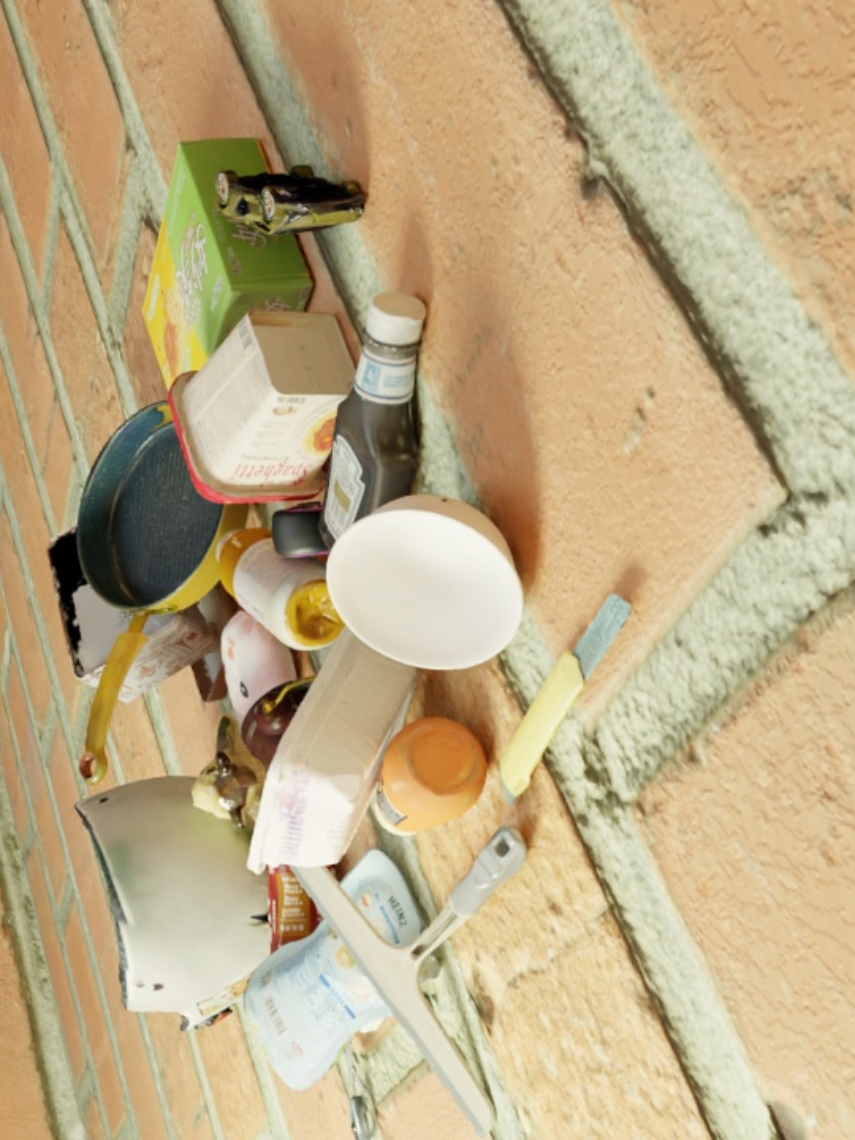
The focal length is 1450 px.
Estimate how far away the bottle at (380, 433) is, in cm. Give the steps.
Edges: (378, 294), (341, 536)
Real size ≈ 16.4 cm
Size in pixels = sqrt((378 - 341)^2 + (536 - 294)^2) = 245 px
Depth = focal length * real size / size in pixels = 1450 * 16.4 / 245 = 97.1 cm
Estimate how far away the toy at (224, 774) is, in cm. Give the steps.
Edges: (235, 722), (198, 809)
Real size ≈ 8.0 cm
Size in pixels = sqrt((235 - 198)^2 + (809 - 722)^2) = 95 px
Depth = focal length * real size / size in pixels = 1450 * 8.0 / 95 = 122.1 cm
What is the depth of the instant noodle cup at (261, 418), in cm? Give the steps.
Edges: (261, 310), (261, 503)
Real size ≈ 14.2 cm
Size in pixels = 503 - 310 = 193 px
Depth = focal length * real size / size in pixels = 1450 * 14.2 / 193 = 106.7 cm
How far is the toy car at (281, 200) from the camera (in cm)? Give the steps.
Edges: (216, 204), (367, 195)
Real size ≈ 10.6 cm
Size in pixels = sqrt((367 - 216)^2 + (204 - 195)^2) = 151 px
Depth = focal length * real size / size in pixels = 1450 * 10.6 / 151 = 101.8 cm
